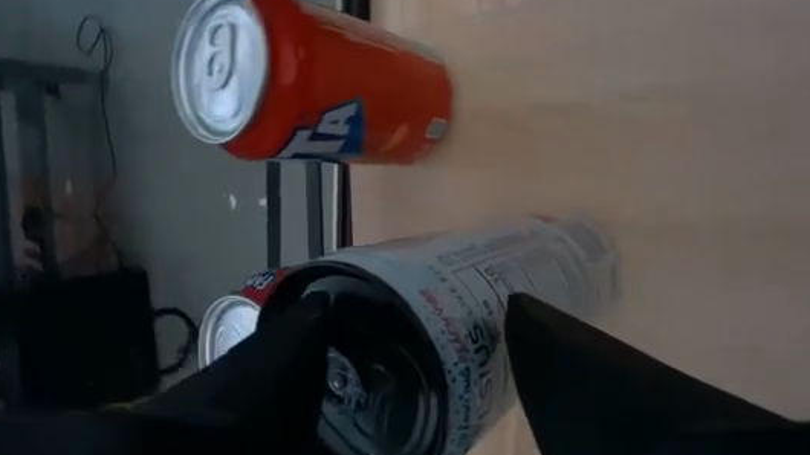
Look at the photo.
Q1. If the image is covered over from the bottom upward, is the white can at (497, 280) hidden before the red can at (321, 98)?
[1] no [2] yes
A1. 2

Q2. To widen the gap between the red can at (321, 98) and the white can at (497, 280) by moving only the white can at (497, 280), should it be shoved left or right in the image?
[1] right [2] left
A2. 1

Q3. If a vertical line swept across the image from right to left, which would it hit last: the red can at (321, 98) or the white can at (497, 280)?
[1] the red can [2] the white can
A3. 1

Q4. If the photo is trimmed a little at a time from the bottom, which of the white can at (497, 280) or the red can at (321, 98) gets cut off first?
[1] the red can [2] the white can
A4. 2

